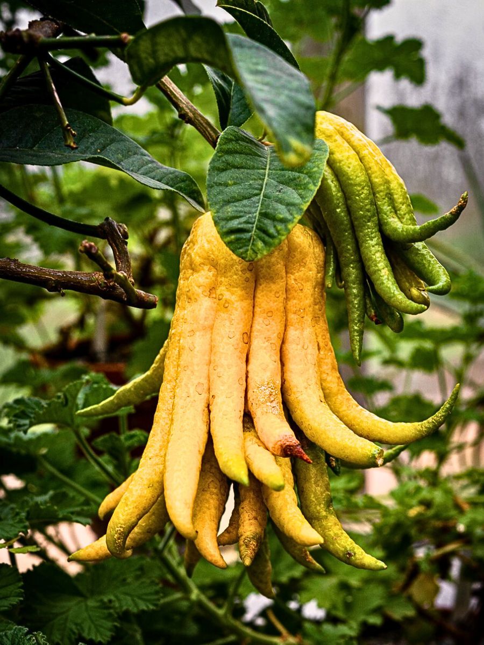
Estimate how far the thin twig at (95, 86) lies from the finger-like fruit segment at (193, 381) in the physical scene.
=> 14.1 cm.
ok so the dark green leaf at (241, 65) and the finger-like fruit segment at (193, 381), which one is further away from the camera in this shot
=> The finger-like fruit segment.
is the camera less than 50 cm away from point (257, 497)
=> Yep.
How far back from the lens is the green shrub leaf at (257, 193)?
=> 38.6 cm.
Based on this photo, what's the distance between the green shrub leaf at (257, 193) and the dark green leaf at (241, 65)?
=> 6.4 cm.
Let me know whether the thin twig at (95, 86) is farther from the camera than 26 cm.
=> Yep.
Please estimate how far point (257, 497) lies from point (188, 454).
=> 4.0 cm.
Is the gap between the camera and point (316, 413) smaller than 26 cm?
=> Nope.
